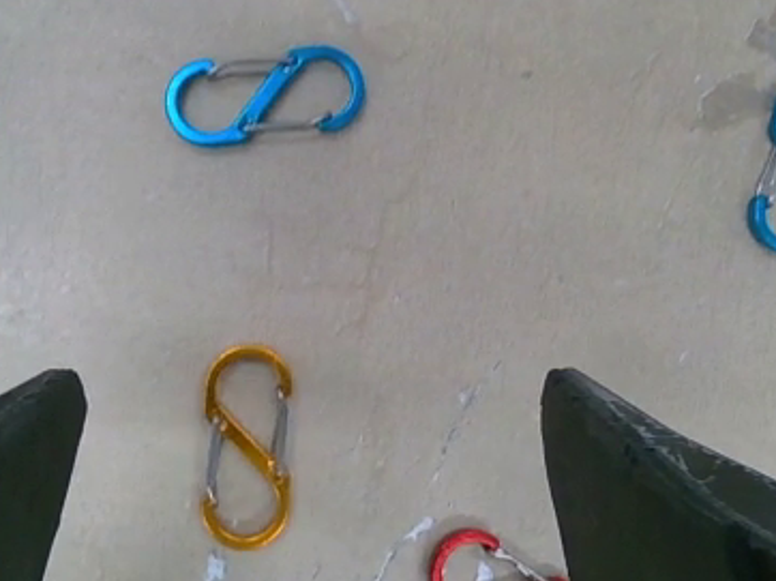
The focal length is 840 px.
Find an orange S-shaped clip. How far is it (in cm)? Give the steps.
Position in the image: (266, 462)
Edge pixels: (246, 346), (246, 549)
Size in pixels = 549 - 346 = 203 px
Actual size ≈ 5.2 cm
Depth = focal length · actual size / size in pixels = 840 · 5.2 / 203 = 21.5 cm
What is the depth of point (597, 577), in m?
0.115
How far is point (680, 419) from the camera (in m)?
0.232
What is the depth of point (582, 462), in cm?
12.2
